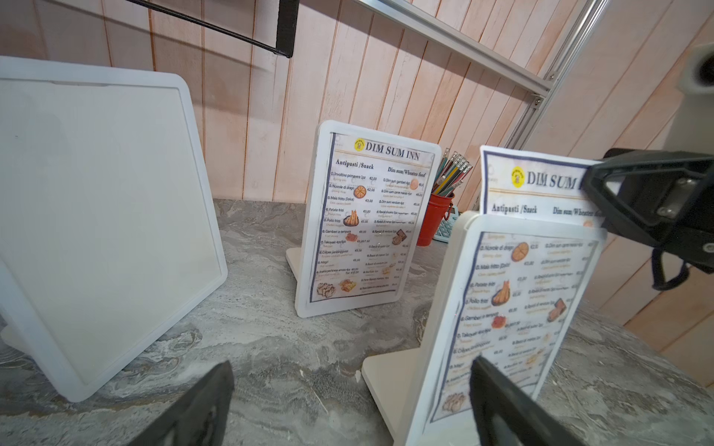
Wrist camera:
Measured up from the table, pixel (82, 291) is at 82 millimeters.
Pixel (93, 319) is 58 millimeters above the table.
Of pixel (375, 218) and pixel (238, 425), pixel (238, 425) is lower.
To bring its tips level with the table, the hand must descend 169 millimeters.
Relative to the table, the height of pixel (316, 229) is 114 millimeters.
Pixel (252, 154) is 80 millimeters above the table.
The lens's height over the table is 258 millimeters.
